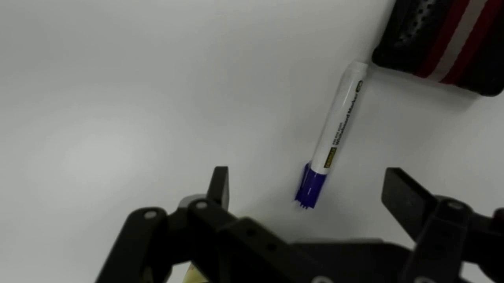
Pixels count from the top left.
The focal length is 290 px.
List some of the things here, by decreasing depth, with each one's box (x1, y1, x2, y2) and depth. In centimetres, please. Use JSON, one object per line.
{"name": "white whiteboard marker", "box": [295, 62, 368, 208], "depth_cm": 24.7}
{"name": "black red striped case", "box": [372, 0, 504, 96], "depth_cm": 18.8}

